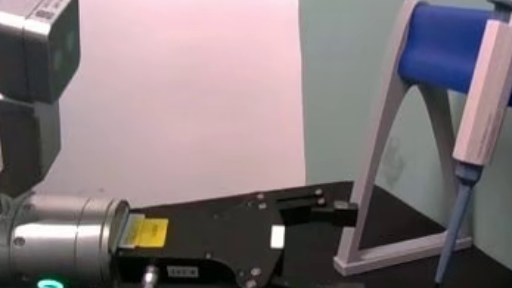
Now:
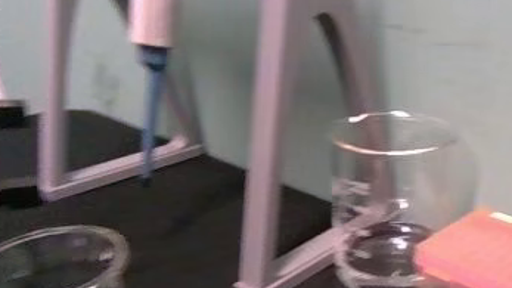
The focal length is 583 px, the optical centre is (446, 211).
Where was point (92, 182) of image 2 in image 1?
[378, 262]
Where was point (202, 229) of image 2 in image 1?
out of view
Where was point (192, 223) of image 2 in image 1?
out of view
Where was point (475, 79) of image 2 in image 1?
out of view
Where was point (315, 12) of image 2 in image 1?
out of view
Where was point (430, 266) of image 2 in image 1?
out of view
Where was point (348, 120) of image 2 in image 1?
out of view
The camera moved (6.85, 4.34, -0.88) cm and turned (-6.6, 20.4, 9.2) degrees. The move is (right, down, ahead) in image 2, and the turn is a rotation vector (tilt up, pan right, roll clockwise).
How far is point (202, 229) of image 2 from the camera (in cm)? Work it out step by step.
Match in image 1: out of view, so can't triangulate
Estimated depth ≈ 50.7 cm
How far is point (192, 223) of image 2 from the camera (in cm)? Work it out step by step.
Match in image 1: out of view, so can't triangulate
Estimated depth ≈ 51.4 cm
